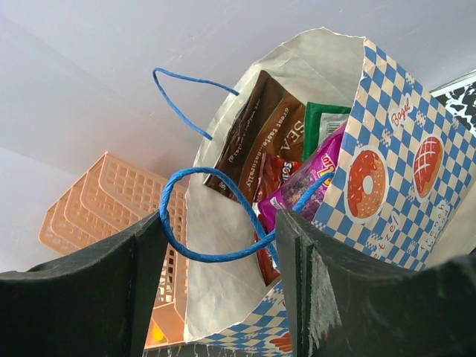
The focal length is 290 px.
Operator: Swiping the dark brown packet at (x=268, y=126) toward the gripper: left or right, from the camera's view?
A) left
B) right
Robot: A)
Operator: If an ultrasonic sensor beside the lens pinged both, which echo would return last: the purple packet at (x=321, y=163) or the dark brown packet at (x=268, y=126)?
A) the purple packet
B) the dark brown packet
Robot: B)
Operator: With pixel x growing to the right, is the dark brown packet at (x=268, y=126)'s x-coordinate larger or smaller than the gripper's in the camera image?
A) larger
B) smaller
Robot: A)
